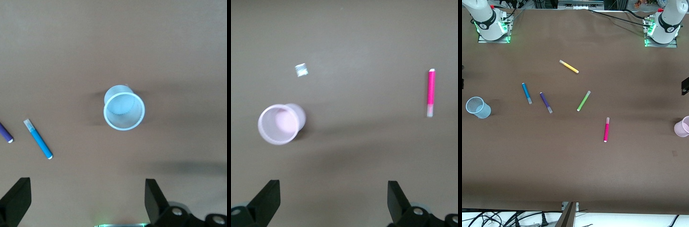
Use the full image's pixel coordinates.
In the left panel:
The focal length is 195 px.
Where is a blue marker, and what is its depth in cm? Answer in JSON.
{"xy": [37, 138], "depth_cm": 54.0}
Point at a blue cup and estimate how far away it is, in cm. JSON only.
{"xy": [124, 110], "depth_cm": 52.4}
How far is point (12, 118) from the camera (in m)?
0.528
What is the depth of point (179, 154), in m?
0.579
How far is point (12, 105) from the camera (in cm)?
51.6
